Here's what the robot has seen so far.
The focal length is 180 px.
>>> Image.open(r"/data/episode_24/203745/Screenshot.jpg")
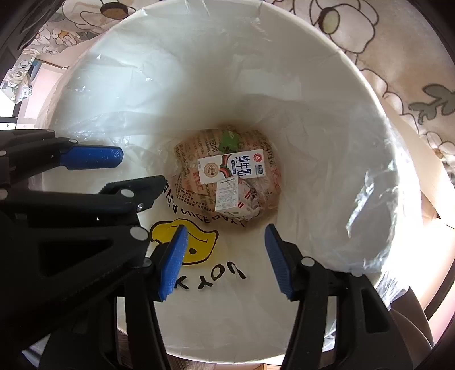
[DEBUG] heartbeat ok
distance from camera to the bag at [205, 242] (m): 0.241
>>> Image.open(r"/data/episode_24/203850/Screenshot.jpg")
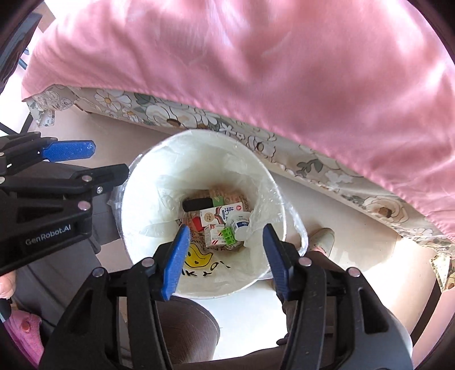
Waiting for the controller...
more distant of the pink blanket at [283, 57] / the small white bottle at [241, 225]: small white bottle
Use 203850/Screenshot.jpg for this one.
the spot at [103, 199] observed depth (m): 0.230
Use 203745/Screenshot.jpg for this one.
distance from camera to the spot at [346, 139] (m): 0.061
